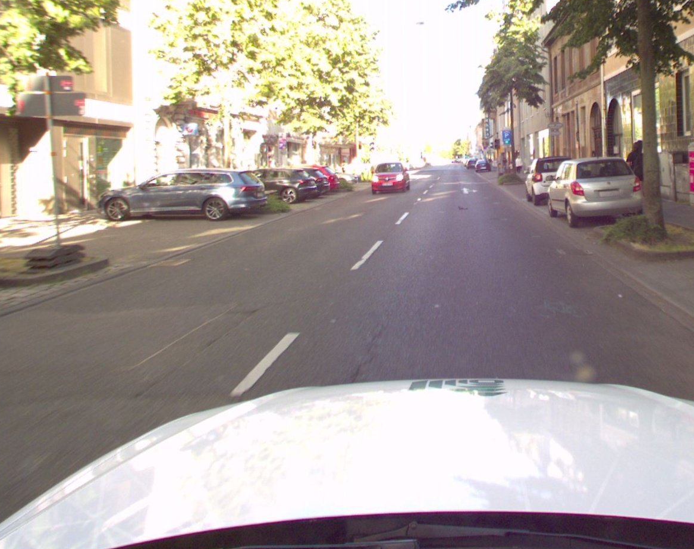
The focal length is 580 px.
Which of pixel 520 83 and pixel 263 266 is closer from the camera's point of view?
pixel 263 266

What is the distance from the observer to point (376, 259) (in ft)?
29.8

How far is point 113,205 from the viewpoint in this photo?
57.9 ft

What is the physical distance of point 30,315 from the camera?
7.29 m

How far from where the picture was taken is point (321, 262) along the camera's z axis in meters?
9.07

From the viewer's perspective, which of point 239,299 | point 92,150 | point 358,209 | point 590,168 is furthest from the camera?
point 92,150

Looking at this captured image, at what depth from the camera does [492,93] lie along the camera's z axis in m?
31.8

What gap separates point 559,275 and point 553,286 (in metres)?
0.79

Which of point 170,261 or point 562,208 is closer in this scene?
point 170,261

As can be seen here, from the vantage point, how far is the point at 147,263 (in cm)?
1064

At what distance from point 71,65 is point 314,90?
19070 millimetres

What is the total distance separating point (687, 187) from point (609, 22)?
7027mm

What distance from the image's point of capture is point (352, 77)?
2758 cm

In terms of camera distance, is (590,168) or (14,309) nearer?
(14,309)

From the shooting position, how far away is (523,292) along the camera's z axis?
656cm

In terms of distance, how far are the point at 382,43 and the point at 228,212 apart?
14.2 m

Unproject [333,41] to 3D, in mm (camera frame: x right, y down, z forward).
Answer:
(-680, -11384, 27768)

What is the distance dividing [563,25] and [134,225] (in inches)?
467

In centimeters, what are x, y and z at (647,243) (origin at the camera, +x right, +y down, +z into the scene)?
(490, -44, 880)

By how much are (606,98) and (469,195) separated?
7236 millimetres

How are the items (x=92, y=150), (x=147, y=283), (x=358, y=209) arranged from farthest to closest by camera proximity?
(x=92, y=150)
(x=358, y=209)
(x=147, y=283)

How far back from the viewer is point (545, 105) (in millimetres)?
37644

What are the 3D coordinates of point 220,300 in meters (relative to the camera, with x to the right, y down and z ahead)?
(-1.35, 0.25, 7.08)
